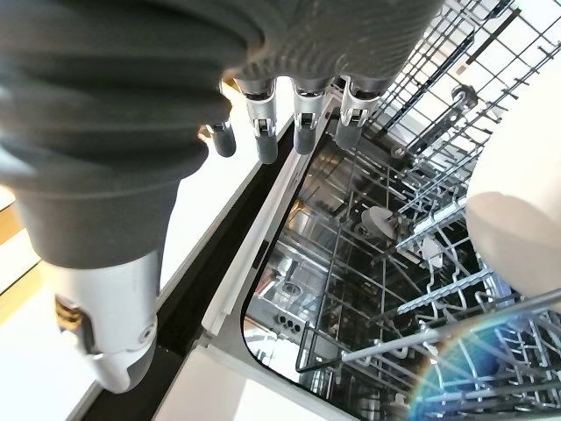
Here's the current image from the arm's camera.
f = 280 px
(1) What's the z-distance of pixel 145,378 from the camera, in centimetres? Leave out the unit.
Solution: 15.6
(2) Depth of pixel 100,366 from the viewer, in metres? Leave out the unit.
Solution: 0.073
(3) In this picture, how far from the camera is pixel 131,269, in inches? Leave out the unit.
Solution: 2.5
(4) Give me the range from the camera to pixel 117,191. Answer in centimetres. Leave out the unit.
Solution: 5.2
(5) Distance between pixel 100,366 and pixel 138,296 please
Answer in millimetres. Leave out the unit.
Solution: 23
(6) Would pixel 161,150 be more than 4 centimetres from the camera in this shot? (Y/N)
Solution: Y
